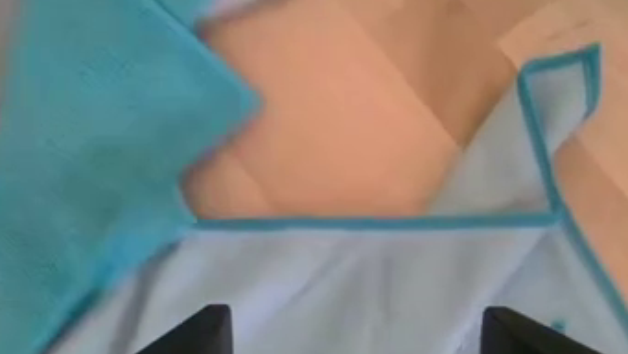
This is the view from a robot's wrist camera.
Question: Estimate depth: the surface at 417,353.
a) 0.605 m
b) 0.283 m
Answer: b

Question: Let me check the distance from the surface at 374,78 to the surface at 299,139.
a) 0.091 m
b) 0.050 m
c) 0.166 m
d) 0.303 m
Answer: b

Question: Would the surface at 431,305 be more than 0.5 m from the camera in this shot?
a) No
b) Yes
Answer: a

Question: From the camera, how far is the surface at 232,117?
a) 0.315 m
b) 0.147 m
Answer: a

Question: From the viewpoint of this shot, is the surface at 374,78 under 0.2 m away?
a) No
b) Yes
Answer: a

Question: Camera distance of the surface at 23,155?
a) 0.870 m
b) 0.322 m
c) 0.529 m
Answer: b

